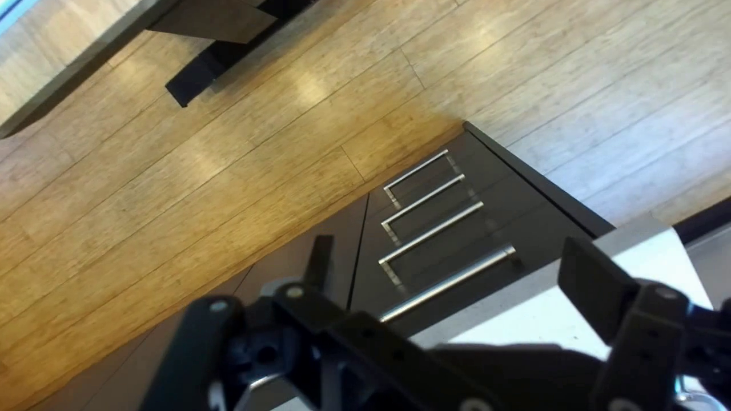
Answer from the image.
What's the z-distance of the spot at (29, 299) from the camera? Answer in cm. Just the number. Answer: 157.1
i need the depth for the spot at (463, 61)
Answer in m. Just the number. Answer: 1.230
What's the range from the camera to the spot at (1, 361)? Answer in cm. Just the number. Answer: 167.5
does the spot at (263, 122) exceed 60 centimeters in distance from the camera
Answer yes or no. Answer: Yes.
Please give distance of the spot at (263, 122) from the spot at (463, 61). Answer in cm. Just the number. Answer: 63.2
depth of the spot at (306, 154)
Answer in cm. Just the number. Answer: 133.8
